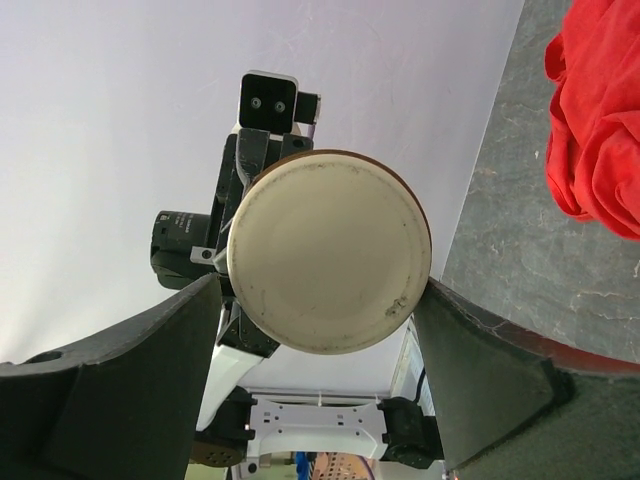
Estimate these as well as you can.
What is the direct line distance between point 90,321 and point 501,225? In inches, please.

31.8 in

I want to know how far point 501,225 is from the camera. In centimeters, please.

57.1 cm

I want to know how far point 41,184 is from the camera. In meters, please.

0.681 m

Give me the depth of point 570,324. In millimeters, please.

426 mm

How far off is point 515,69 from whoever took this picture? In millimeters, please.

567 mm

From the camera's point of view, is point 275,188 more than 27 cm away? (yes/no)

No

